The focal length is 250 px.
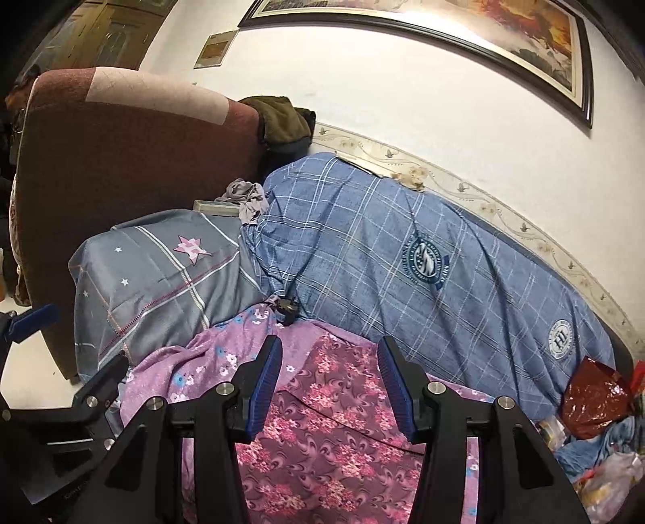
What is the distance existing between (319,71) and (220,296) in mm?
1026

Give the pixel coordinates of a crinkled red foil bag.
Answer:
(597,399)

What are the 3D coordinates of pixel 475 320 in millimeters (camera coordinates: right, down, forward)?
(397, 121, 571)

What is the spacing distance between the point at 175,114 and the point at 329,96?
2.227ft

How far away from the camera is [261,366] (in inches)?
3.51

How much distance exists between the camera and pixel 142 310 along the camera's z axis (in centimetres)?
34.1

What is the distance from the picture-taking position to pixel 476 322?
569 millimetres

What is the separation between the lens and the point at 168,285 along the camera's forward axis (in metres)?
0.42

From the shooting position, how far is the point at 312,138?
91.7 centimetres

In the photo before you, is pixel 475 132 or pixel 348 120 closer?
pixel 475 132

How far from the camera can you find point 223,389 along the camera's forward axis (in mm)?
73

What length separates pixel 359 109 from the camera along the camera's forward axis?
0.82 m

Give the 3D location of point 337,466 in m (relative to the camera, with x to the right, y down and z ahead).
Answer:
(0.017, 0.310, 0.313)

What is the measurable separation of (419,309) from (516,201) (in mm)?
606

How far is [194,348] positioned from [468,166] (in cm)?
100.4

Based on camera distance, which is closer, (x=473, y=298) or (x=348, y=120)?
(x=473, y=298)

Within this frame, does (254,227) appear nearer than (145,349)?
No

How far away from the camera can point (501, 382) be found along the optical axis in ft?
1.74
